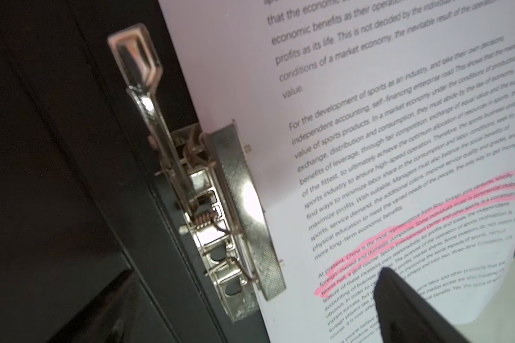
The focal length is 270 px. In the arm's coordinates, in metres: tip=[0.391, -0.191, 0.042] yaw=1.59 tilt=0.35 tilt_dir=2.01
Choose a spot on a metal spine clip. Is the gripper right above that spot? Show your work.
Metal spine clip: at (237, 210)
Going straight down, the gripper lands at: (239, 264)
Gap right in the image ≈ -0.002 m
Gap up in the image ≈ 0.028 m
Image right, in the arm's axes = (cos(yaw), sin(yaw)) = (cos(1.59), sin(1.59)) = (-0.019, 1.000)
Image up, in the arm's axes = (-sin(yaw), cos(yaw)) = (-1.000, -0.019)
Move = gap right * image right + gap up * image up = -0.002 * (-0.019, 1.000) + 0.028 * (-1.000, -0.019) = (-0.028, -0.003) m
New position = tip + move = (0.391, -0.191) + (-0.028, -0.003) = (0.363, -0.194) m
Length of the move = sqrt((-0.028)^2 + (-0.003)^2) = 0.028 m
Lined up (within 0.02 m)? 0.028 >= 0.02, so no
